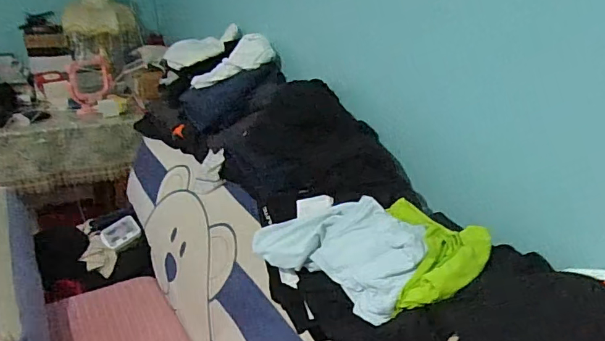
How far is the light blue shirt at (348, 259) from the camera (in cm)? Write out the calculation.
Opposite edges: (253, 234), (394, 307)
Actual size ≈ 26.0 cm
Apparent size = √((394 − 253)² + (307 − 234)²) = 159 px
Focal length ≈ 470 px
Distance = focal length × actual size / apparent size = 470 × 26.0 / 159 = 76.9 cm
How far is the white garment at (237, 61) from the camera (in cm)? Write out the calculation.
Opposite edges: (190, 83), (271, 44)
Actual size ≈ 25.1 cm
Apparent size = √((271 − 190)² + (83 − 44)²) = 90 px
Distance = focal length × actual size / apparent size = 470 × 25.1 / 90 = 131.1 cm
